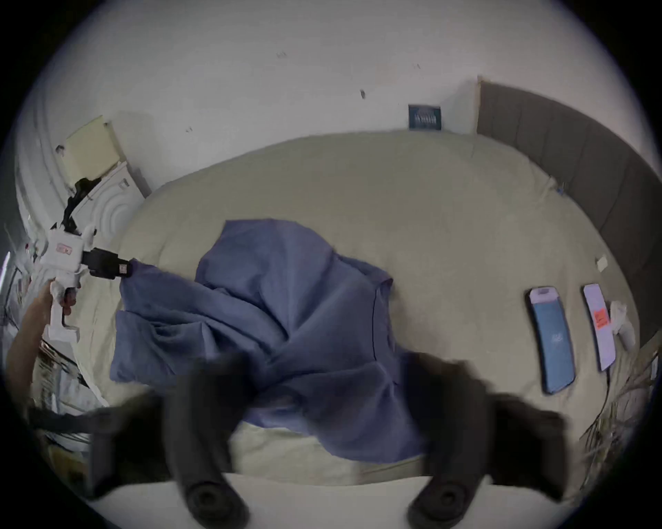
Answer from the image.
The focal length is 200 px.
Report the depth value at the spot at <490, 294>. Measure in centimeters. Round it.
approx. 19 cm
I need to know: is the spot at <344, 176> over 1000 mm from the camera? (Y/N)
N
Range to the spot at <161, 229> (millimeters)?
approx. 471 mm
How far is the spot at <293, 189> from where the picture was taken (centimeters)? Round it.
approx. 43 cm
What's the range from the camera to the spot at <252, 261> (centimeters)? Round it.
approx. 27 cm
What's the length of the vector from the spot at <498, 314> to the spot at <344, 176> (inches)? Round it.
approx. 16 in
